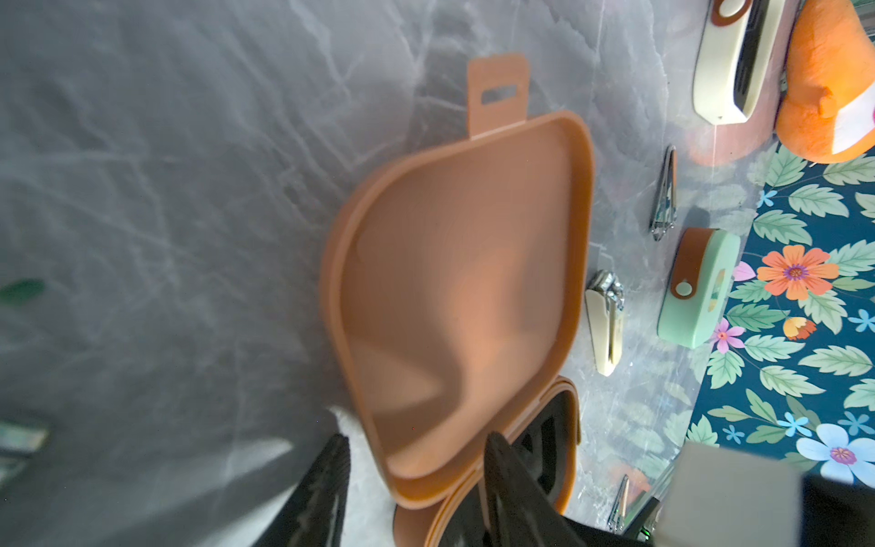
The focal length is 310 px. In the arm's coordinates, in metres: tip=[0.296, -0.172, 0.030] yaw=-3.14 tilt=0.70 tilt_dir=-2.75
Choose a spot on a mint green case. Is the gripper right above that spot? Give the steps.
Mint green case: at (688, 317)
Going straight down, the gripper lands at: (400, 425)
Offset right in the picture ≈ 0.306 m
Offset up in the picture ≈ -0.028 m, after correcting for the viewing angle (in raw pixels, the point is above the landing spot)
Picture right, in the arm's axes = (cos(yaw), sin(yaw)) = (cos(-3.14), sin(-3.14)) = (-1.000, -0.002)
Picture up, in the arm's axes = (-sin(yaw), cos(yaw)) = (0.002, -1.000)
Move = offset right × picture right + offset up × picture up = 0.306 × (-1.000, -0.002) + (-0.028) × (0.002, -1.000) = (-0.306, 0.027) m
Goal = tip + move = (0.296, -0.172) + (-0.306, 0.027) = (-0.010, -0.145) m
Distance to move = √((-0.306)² + 0.027²) = 0.307 m
Lined up (within 0.02 m)? 0.307 ≥ 0.02, so no
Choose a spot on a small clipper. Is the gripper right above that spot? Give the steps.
Small clipper: at (603, 293)
Going straight down, the gripper lands at: (400, 425)
Offset right in the picture ≈ 0.137 m
Offset up in the picture ≈ 0.021 m
Picture right, in the arm's axes = (cos(yaw), sin(yaw)) = (cos(-3.14), sin(-3.14)) = (-1.000, -0.002)
Picture up, in the arm's axes = (-sin(yaw), cos(yaw)) = (0.002, -1.000)
Move = offset right × picture right + offset up × picture up = 0.137 × (-1.000, -0.002) + 0.021 × (0.002, -1.000) = (-0.137, -0.021) m
Goal = tip + move = (0.296, -0.172) + (-0.137, -0.021) = (0.159, -0.193) m
Distance to move = √((-0.137)² + (-0.021)²) = 0.139 m
Lined up (within 0.02 m)? 0.139 ≥ 0.02, so no
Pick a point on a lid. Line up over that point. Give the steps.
Lid: at (454, 265)
Going straight down, the gripper lands at: (400, 425)
Offset right in the picture ≈ 0.021 m
Offset up in the picture ≈ 0.050 m
Picture right, in the arm's axes = (cos(yaw), sin(yaw)) = (cos(-3.14), sin(-3.14)) = (-1.000, -0.002)
Picture up, in the arm's axes = (-sin(yaw), cos(yaw)) = (0.002, -1.000)
Move = offset right × picture right + offset up × picture up = 0.021 × (-1.000, -0.002) + 0.050 × (0.002, -1.000) = (-0.021, -0.050) m
Goal = tip + move = (0.296, -0.172) + (-0.021, -0.050) = (0.275, -0.222) m
Distance to move = √((-0.021)² + (-0.050)²) = 0.054 m
Lined up already (within 0.02 m)? 0.054 ≥ 0.02, so no
